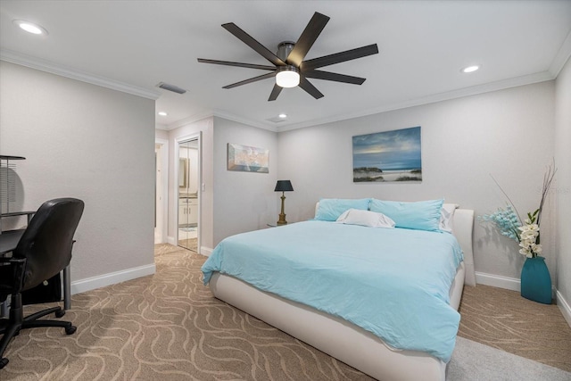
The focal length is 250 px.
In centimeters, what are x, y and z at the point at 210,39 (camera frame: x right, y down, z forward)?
(-67, -133, 219)

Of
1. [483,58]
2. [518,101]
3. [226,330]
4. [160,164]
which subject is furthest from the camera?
[160,164]

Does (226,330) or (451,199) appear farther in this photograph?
(451,199)

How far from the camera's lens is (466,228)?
3082 millimetres

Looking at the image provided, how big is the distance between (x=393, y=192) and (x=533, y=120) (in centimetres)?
177

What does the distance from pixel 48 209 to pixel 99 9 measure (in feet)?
4.86

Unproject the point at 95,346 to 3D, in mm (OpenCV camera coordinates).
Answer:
(-1440, 1181, 1870)

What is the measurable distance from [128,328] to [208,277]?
79 cm

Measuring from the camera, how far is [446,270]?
189cm

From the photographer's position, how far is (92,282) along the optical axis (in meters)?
2.88

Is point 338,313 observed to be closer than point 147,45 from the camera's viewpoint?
Yes

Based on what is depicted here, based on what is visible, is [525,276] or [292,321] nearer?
[292,321]

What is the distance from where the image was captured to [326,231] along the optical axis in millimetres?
2982

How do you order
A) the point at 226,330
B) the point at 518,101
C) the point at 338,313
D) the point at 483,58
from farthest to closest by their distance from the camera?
the point at 518,101 > the point at 483,58 > the point at 226,330 > the point at 338,313

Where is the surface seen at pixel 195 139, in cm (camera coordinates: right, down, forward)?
(-167, -94, 459)

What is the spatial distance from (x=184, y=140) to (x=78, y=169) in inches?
84.3

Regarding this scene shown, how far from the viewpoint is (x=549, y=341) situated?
1953 mm

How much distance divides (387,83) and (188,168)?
3.72 metres

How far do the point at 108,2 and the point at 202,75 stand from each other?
117 cm

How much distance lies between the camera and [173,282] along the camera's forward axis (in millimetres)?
3131

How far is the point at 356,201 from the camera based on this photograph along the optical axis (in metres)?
3.88

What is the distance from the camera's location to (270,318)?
6.93 ft

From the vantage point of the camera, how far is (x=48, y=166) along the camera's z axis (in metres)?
2.65
